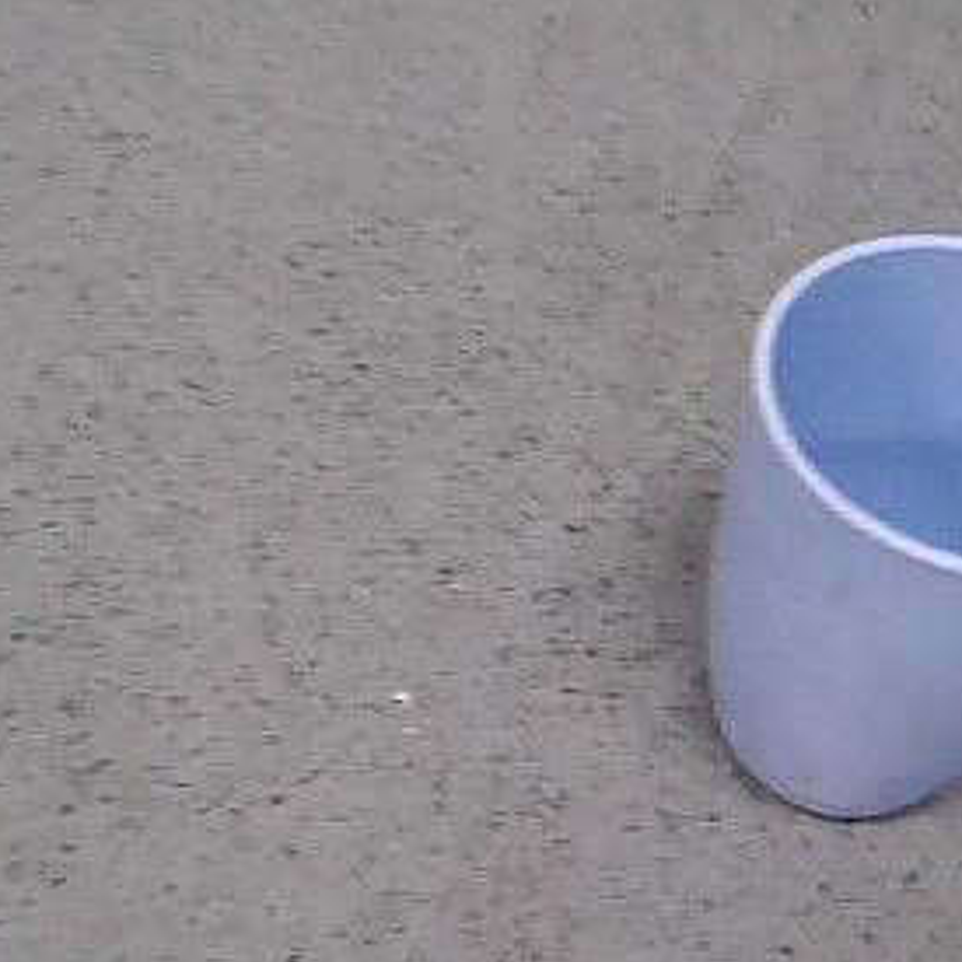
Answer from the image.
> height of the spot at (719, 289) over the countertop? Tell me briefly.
It's 0 millimetres up.
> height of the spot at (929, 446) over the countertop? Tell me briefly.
Its height is 55 millimetres.
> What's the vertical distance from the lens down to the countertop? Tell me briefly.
It's 314 millimetres up.
